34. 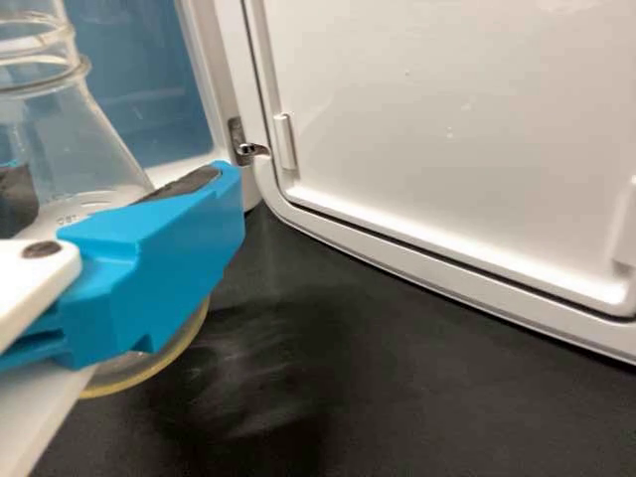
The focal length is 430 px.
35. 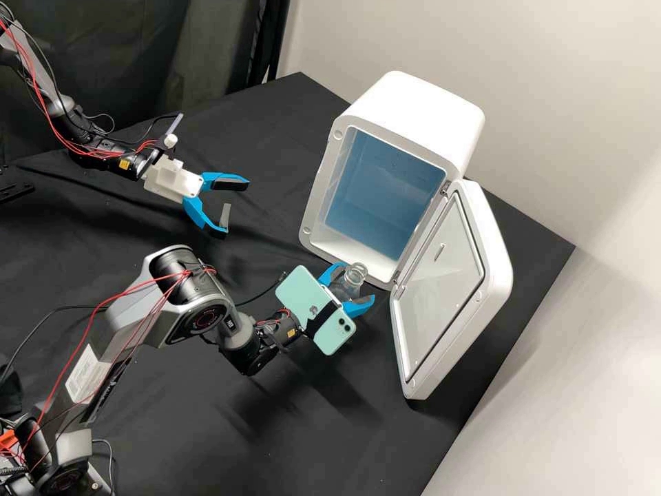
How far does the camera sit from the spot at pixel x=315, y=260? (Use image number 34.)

Around 276 millimeters

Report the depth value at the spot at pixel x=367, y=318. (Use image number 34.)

Around 229 millimeters

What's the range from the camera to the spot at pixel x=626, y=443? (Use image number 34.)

Around 159 millimeters

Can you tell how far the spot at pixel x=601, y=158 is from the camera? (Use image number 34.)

Around 149 millimeters

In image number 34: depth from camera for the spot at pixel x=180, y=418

Around 196 millimeters

